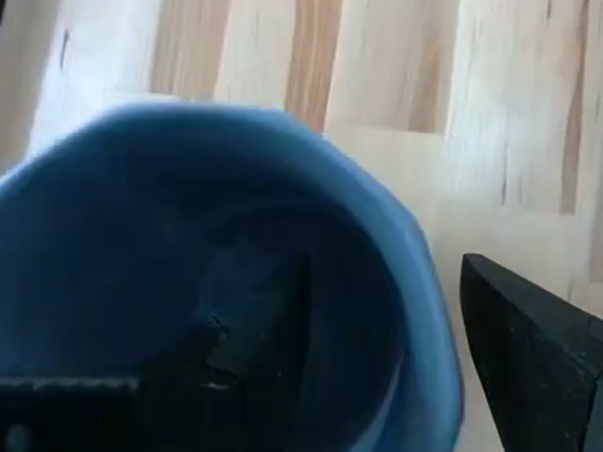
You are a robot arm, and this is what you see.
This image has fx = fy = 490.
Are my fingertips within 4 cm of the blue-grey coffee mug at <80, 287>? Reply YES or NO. NO
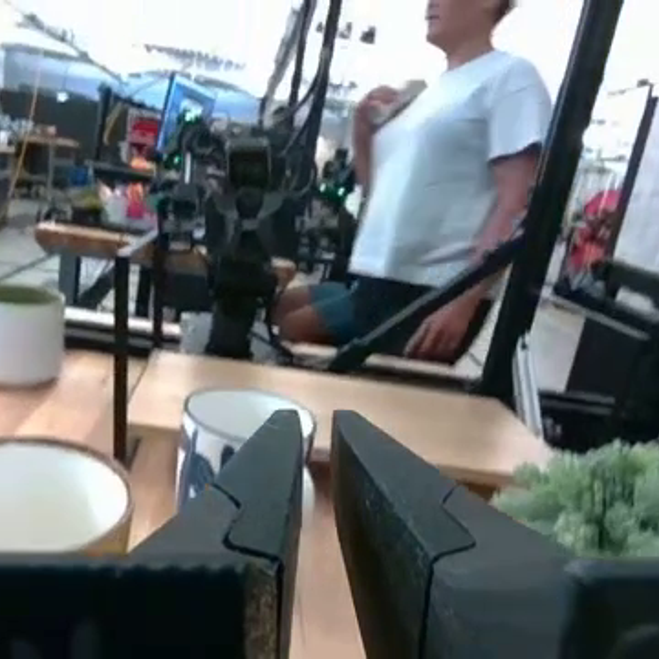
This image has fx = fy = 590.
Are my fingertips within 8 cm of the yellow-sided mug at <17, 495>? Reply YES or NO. NO
